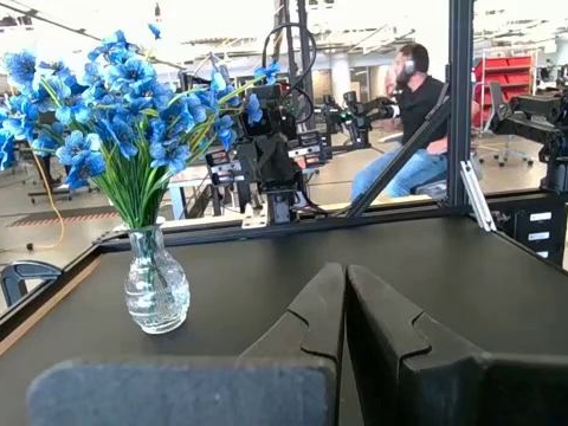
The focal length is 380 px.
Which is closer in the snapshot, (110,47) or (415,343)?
(415,343)

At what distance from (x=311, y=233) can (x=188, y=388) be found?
2.355ft

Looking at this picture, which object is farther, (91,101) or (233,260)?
(233,260)

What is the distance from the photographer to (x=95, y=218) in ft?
14.62

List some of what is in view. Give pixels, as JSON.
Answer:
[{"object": "seated person", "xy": [410, 118]}]

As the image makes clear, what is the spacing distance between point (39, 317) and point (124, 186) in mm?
276

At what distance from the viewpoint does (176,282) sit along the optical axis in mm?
482

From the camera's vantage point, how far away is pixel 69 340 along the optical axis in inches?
19.18

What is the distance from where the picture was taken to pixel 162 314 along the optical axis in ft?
1.57

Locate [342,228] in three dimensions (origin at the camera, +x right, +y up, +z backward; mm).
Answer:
(117, -32, -752)

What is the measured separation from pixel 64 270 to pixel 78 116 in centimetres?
40.9

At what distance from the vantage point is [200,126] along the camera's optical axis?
1.313 feet

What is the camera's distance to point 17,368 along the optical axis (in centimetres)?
44.4

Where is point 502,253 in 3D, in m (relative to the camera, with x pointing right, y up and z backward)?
(0.337, -0.063, -0.566)

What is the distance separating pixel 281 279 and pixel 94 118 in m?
0.33

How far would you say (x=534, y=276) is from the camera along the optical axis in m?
0.49

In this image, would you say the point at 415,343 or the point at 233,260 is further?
the point at 233,260

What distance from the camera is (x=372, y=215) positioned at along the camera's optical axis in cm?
76.6
